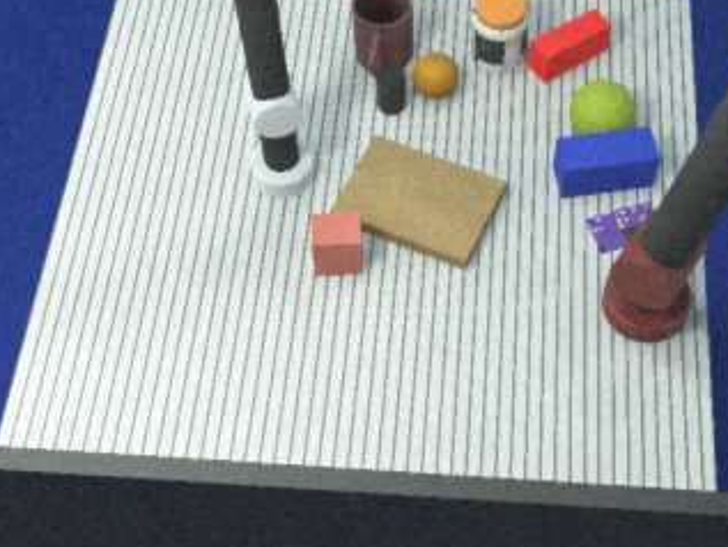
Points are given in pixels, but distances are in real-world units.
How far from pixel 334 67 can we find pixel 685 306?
0.564 metres

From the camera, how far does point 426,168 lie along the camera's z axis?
1.541 m

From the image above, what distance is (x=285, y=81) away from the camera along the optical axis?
1.407 m

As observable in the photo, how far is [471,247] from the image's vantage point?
1.479 m

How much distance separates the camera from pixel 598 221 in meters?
1.515

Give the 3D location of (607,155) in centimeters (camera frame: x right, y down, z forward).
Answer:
(29.2, -14.2, 149.7)

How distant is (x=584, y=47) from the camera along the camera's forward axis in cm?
161.9

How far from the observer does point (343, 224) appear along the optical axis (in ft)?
4.748

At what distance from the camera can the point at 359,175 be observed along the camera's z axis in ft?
5.050

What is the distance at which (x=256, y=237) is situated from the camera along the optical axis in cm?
152.3

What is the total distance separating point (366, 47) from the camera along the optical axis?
1616 millimetres

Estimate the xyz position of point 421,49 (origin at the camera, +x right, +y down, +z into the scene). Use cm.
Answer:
(7.7, -29.7, 167.1)

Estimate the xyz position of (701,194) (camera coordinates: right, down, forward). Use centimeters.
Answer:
(32.3, -7.6, 118.8)
